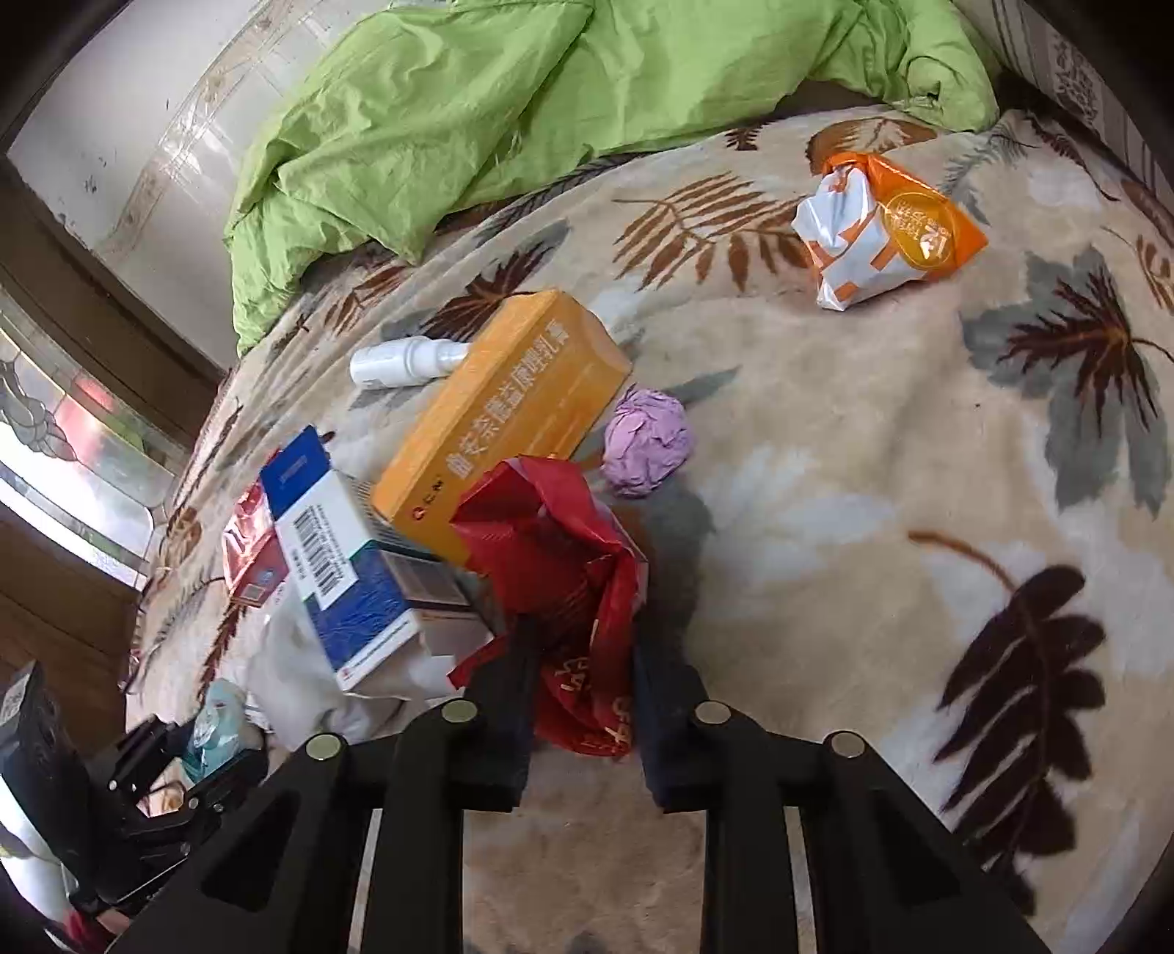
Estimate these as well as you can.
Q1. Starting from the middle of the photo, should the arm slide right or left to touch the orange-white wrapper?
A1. Right

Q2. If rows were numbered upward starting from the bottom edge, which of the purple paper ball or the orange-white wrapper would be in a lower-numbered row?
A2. The purple paper ball

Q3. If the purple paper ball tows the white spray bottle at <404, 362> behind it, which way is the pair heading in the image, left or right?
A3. Right

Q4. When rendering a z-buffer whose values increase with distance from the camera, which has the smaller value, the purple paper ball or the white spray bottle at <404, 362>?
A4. The purple paper ball

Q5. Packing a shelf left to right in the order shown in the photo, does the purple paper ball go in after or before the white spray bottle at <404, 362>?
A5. After

